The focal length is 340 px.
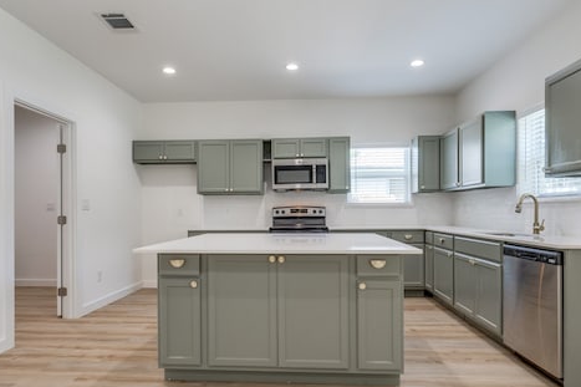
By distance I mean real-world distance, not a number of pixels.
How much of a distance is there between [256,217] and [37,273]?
143 inches

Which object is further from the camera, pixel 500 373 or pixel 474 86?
pixel 474 86

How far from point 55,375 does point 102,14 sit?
9.48 feet

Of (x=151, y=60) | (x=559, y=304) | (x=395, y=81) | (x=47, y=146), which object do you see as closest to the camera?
(x=559, y=304)

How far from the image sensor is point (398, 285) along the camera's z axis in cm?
215

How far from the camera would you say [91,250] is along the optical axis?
4.01 meters

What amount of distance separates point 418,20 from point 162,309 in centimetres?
315

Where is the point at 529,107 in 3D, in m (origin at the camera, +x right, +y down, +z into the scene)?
(2.33, -0.83, 3.47)

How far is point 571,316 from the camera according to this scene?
2.10 metres

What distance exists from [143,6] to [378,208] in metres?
3.90

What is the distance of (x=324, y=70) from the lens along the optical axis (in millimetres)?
4223

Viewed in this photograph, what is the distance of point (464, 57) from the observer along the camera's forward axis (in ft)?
13.0

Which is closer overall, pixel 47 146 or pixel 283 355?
pixel 283 355

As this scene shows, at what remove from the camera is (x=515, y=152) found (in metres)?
3.69

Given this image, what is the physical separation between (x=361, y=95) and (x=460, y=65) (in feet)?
4.60

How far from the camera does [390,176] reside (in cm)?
533

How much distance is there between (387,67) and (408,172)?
1746 millimetres

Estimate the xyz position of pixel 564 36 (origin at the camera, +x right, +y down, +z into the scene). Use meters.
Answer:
(2.31, -1.31, 3.04)

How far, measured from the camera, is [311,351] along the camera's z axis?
85.3 inches

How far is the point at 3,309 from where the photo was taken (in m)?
2.78

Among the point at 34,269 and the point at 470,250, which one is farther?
the point at 34,269

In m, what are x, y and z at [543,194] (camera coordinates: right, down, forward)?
(2.33, 0.02, 3.22)

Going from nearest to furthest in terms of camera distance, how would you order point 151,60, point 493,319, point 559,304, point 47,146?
1. point 559,304
2. point 493,319
3. point 151,60
4. point 47,146
